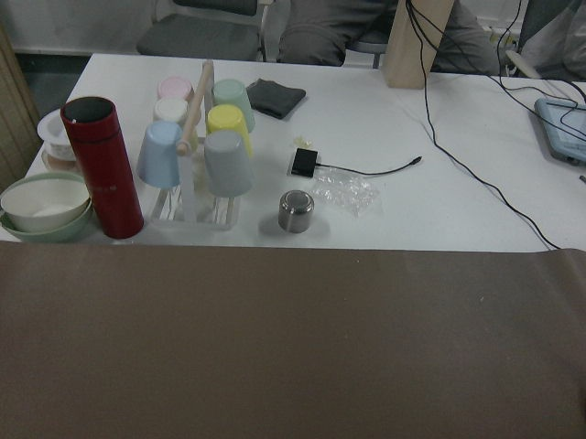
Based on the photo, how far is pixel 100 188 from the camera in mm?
591

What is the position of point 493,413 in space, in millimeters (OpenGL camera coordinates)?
(210, -202, -447)

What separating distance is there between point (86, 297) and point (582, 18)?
1.552 m

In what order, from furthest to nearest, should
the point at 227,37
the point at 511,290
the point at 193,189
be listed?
1. the point at 227,37
2. the point at 193,189
3. the point at 511,290

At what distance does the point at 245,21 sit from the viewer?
2.030m

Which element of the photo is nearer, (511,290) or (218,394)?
(218,394)

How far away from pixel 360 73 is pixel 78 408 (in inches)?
38.48

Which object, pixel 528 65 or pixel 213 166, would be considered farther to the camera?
pixel 528 65

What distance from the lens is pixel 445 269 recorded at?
0.570 metres

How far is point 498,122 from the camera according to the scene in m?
1.018

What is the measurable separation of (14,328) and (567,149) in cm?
104.2

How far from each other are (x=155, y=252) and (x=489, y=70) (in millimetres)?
1084

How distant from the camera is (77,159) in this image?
561 mm

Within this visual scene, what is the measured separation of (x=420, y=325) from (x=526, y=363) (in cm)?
12.5

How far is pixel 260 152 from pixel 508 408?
60.6cm

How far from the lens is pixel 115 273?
20.33 inches

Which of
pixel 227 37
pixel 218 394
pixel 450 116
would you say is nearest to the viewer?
pixel 218 394

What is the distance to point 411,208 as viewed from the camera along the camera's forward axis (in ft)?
2.590

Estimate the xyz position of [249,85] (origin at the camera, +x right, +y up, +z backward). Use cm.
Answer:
(-10.5, 32.6, -101.6)

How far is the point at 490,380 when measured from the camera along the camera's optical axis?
0.472 metres

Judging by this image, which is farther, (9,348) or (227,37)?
(227,37)

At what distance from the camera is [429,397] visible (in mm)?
452

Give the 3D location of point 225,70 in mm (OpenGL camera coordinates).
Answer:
(-170, 379, -1066)
